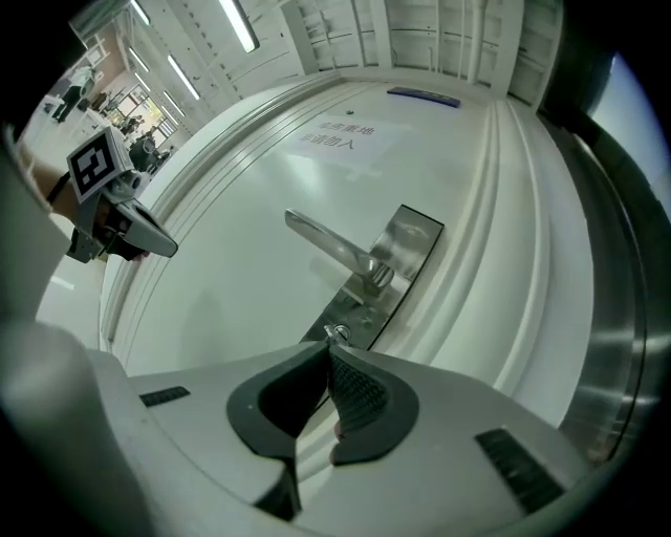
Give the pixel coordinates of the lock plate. (412, 238)
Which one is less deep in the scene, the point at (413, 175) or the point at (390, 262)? The point at (390, 262)
